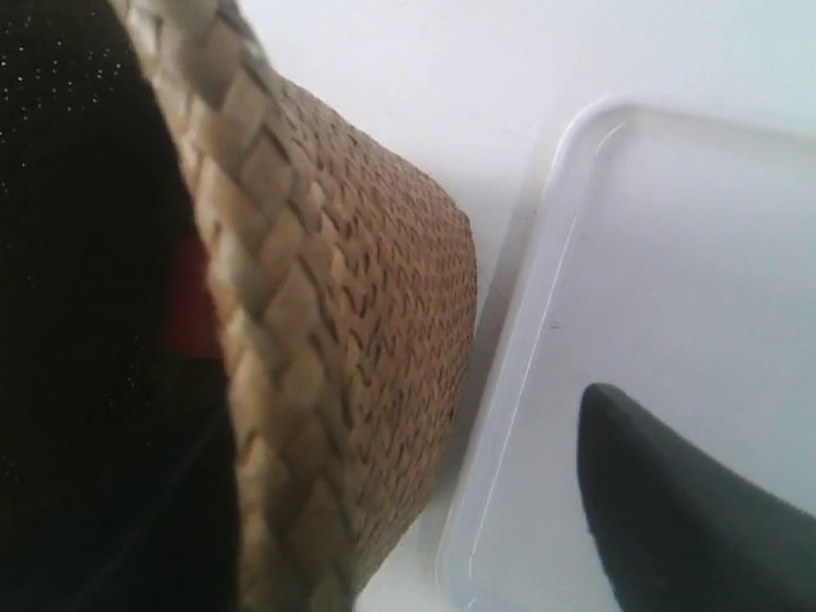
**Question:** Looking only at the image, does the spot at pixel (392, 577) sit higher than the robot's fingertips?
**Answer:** no

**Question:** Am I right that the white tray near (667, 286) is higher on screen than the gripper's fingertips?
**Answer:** yes

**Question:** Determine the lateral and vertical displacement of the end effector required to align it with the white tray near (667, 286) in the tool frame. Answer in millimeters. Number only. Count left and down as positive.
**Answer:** [-115, 27]

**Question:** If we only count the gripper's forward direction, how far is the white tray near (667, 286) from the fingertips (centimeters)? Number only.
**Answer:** 15.7

